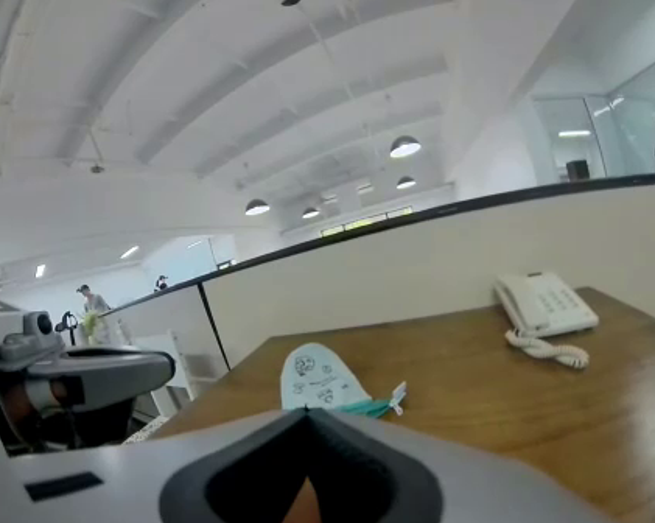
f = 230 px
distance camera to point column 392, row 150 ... 3.76 m
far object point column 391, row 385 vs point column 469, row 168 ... point column 469, row 168
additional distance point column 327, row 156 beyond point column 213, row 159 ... 0.86 m
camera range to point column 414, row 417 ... 0.27 m
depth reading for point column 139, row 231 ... 3.58 m
